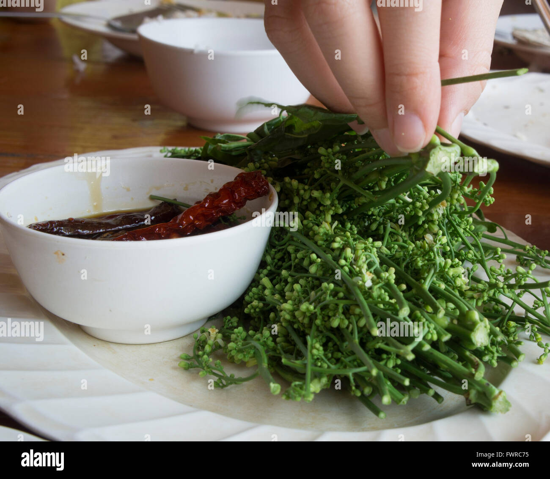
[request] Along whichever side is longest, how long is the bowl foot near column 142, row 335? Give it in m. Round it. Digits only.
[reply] 0.04
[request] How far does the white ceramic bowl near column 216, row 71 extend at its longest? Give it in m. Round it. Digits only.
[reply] 0.10
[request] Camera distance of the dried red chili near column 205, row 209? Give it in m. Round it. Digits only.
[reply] 0.31
